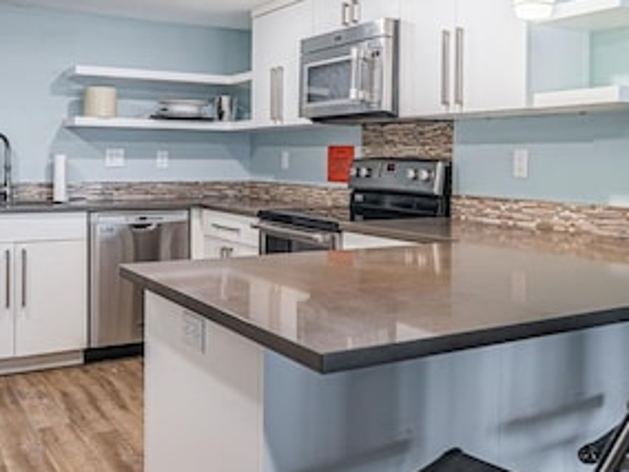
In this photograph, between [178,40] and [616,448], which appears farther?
[178,40]

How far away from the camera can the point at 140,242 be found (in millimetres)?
4472

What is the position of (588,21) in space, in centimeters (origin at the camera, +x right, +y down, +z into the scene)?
(95, -75, 260)

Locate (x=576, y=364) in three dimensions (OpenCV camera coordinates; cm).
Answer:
(61, 29, 180)

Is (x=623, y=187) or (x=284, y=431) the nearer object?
(x=284, y=431)

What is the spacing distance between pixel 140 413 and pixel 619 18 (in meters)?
2.59

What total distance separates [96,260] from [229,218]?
0.79 meters

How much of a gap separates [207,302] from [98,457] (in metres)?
1.92

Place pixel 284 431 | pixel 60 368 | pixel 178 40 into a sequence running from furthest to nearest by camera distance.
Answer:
1. pixel 178 40
2. pixel 60 368
3. pixel 284 431

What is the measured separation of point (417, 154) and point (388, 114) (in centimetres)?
45

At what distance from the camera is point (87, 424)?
3.44 meters

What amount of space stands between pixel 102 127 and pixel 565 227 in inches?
122

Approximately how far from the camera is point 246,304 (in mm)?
1384

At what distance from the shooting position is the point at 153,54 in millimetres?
5108

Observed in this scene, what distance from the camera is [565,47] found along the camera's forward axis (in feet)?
9.15

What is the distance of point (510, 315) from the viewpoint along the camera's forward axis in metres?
1.34

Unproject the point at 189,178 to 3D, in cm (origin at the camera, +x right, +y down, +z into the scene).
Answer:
(-86, -41, 531)

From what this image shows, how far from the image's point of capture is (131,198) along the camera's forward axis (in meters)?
5.06

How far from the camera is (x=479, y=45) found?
9.52 feet

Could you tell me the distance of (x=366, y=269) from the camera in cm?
187

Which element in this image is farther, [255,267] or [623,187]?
[623,187]

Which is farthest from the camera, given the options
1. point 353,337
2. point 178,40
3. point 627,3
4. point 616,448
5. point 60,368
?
point 178,40

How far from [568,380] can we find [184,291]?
91 cm
